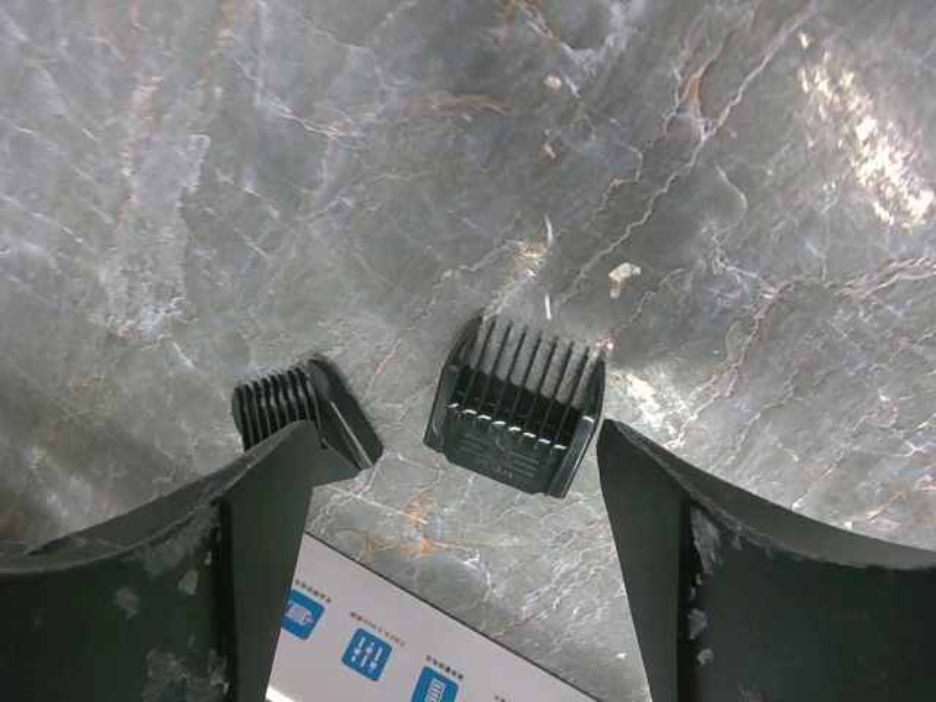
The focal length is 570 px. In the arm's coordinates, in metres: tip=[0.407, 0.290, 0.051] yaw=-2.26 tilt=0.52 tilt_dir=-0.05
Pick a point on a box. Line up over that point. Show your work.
Box: pixel (359, 639)
Spot straight below the gripper: (487, 384)
Error right in the image ≈ -0.043 m
Error up in the image ≈ -0.108 m
Image right, in the arm's axes = (cos(yaw), sin(yaw)) = (cos(-2.26), sin(-2.26)) = (-0.636, -0.772)
Image up, in the arm's axes = (-sin(yaw), cos(yaw)) = (0.772, -0.636)
Move = error right × image right + error up × image up = -0.043 × (-0.636, -0.772) + (-0.108) × (0.772, -0.636) = (-0.056, 0.102) m
Target = tip + move = (0.407, 0.290) + (-0.056, 0.102) = (0.351, 0.392) m
Length of the move = √((-0.056)² + 0.102²) = 0.116 m
Lined up before the move (within 0.02 m)? 0.116 ≥ 0.02, so no
